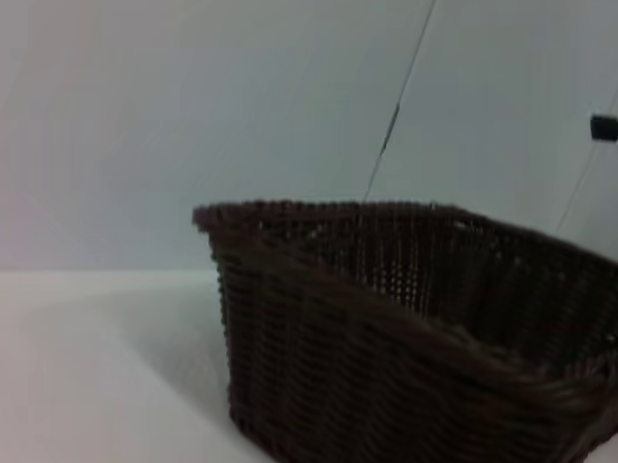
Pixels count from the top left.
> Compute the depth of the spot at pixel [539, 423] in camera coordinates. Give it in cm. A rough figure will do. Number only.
32
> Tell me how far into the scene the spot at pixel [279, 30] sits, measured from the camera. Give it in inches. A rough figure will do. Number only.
23
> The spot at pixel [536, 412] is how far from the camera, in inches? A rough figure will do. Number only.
12
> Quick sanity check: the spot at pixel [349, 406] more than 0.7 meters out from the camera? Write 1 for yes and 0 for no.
0
